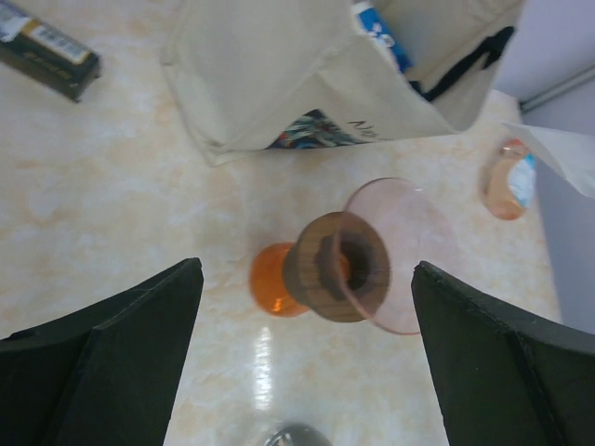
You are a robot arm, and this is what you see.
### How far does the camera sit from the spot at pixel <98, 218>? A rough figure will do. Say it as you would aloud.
three hundred sixty-nine millimetres

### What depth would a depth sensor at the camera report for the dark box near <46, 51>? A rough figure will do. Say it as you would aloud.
three hundred forty-four millimetres

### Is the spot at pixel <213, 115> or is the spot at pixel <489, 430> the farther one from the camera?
the spot at pixel <213, 115>

